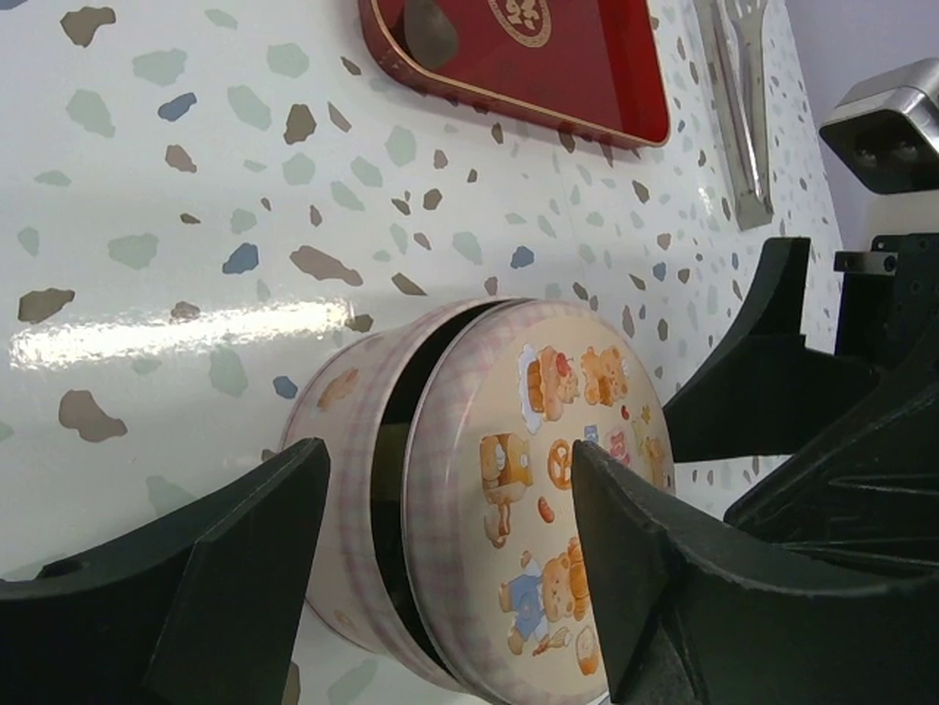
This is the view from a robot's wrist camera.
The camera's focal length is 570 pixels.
How much reach is still needed along the approach axis to get level with the bear-print tin at (341,410)? Tell me briefly. Answer: 27mm forward.
What's the fingertip-to-target distance if the target is the lid at (539,378)? Tell me briefly. Answer: About 44mm.
How far across, left or right, is the bear-print tin at (341,410) from the jaws? Answer in a sentence. Answer: I'd say 35mm to the left.
